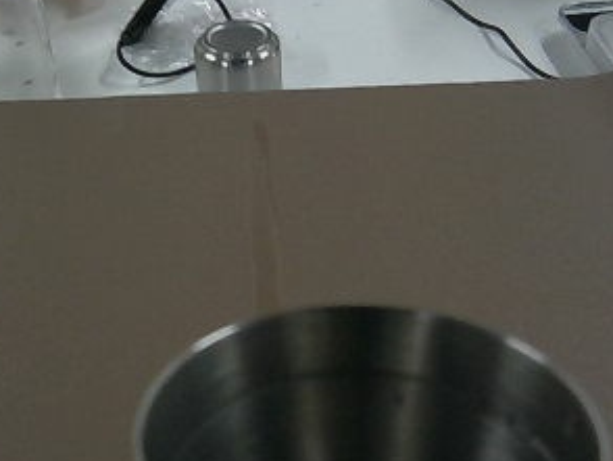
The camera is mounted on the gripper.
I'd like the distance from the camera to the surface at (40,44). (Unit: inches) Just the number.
20.9
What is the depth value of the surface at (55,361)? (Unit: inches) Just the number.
13.4
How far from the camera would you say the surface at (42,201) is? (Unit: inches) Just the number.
16.1
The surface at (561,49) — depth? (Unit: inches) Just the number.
27.6
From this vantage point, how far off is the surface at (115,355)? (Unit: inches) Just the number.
13.5
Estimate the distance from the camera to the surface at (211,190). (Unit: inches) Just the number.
16.3
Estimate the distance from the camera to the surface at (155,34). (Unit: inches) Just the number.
28.0
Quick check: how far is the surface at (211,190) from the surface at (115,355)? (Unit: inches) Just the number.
3.8
